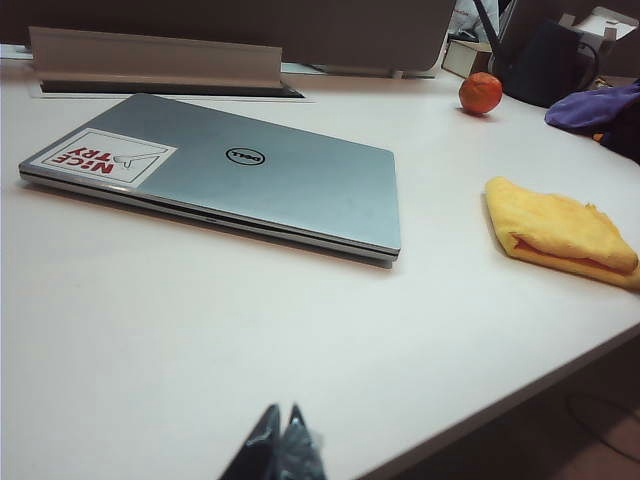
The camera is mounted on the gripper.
Q1. The laptop at pixel (231, 176) to point (582, 104), how far?
A1. ~0.795 m

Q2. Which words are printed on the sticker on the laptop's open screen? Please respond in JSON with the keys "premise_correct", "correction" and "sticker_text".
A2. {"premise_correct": false, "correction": "The laptop is closed, and the sticker is on the outside of its lid.", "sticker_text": "NICE TRY"}

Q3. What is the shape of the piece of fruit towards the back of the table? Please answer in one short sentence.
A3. The fruit is round, roughly like a sphere.

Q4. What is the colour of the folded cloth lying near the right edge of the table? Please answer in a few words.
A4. Bright yellow.

